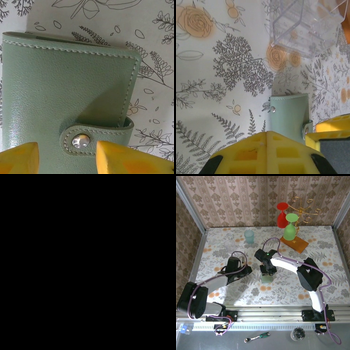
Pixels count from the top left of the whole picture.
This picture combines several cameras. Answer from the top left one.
### Before approaching the card holder at (64,85), how far must I move horizontally and vertically to be lined up?
That's 0.2 cm to the left and 2.9 cm up.

### How much further along its pointing direction must the tool tip go to reach the level of the card holder at (64,85)?
About 1.7 cm.

